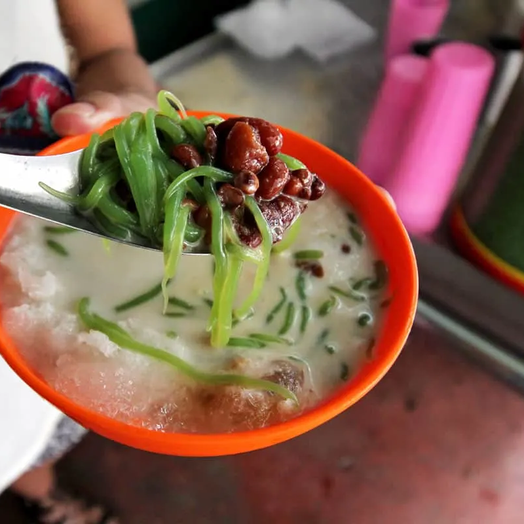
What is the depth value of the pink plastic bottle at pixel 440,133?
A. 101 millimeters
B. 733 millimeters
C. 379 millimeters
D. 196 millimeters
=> C
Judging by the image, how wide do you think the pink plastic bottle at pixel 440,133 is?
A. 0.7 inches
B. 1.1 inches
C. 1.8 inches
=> B
